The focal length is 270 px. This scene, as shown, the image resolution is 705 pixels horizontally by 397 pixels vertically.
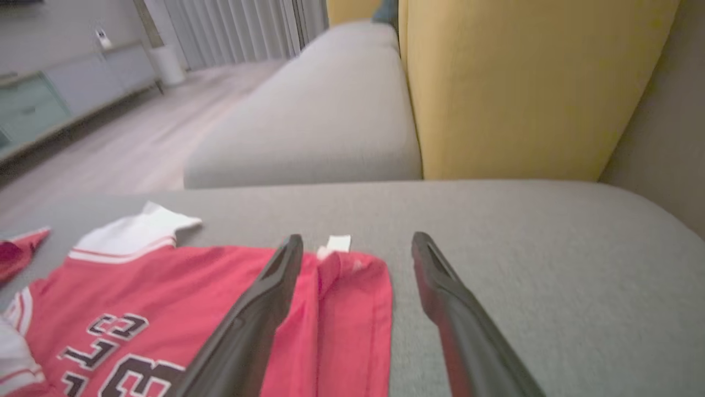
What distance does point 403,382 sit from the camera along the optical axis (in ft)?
0.649

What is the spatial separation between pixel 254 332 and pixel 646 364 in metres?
0.285

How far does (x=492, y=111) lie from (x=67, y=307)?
60.3 centimetres

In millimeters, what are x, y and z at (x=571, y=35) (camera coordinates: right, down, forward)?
(286, -240, 338)

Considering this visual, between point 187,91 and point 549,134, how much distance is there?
3232 millimetres

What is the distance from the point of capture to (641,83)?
14.44 inches

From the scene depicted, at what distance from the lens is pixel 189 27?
10.684ft

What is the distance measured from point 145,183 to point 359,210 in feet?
4.667

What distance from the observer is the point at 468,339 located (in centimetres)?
6.6

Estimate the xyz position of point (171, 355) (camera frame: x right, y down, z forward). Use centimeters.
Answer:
(-15.6, 11.7, 22.7)

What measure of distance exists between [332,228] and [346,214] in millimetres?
31

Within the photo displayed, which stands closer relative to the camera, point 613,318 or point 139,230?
point 613,318

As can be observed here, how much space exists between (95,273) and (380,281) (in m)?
0.334

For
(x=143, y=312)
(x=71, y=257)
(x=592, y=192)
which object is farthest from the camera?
(x=592, y=192)

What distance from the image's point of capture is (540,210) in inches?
13.11

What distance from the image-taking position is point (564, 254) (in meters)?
0.273

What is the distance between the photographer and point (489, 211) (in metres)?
0.337

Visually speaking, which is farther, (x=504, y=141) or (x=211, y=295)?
(x=504, y=141)

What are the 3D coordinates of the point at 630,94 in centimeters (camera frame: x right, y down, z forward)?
(40.9, -18.4, 37.6)

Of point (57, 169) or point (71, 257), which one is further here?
point (57, 169)

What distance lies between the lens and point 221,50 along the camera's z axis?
339.7cm

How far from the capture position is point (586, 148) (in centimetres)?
43.5

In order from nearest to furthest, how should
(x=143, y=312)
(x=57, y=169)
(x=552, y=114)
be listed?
(x=143, y=312) → (x=552, y=114) → (x=57, y=169)
